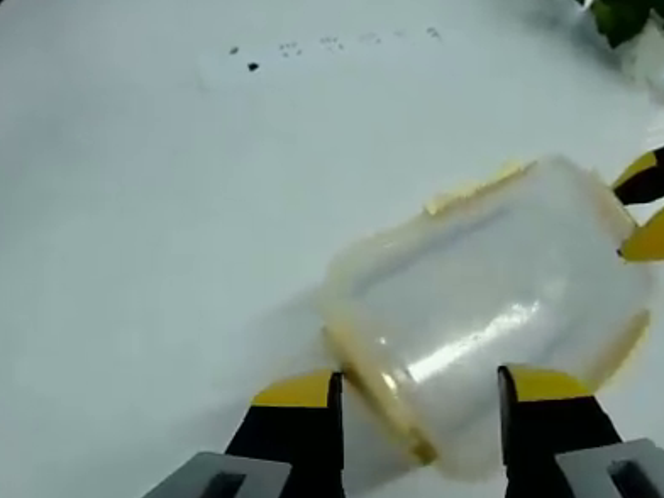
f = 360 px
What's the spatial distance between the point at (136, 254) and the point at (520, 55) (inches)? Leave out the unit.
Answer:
17.7
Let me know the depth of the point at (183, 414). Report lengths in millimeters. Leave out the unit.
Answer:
168
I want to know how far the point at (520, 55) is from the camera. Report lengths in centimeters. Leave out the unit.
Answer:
34.8
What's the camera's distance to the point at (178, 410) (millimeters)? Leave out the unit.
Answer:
169
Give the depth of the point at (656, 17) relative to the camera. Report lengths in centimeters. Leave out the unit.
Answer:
27.7
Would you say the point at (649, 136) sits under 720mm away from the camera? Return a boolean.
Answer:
True
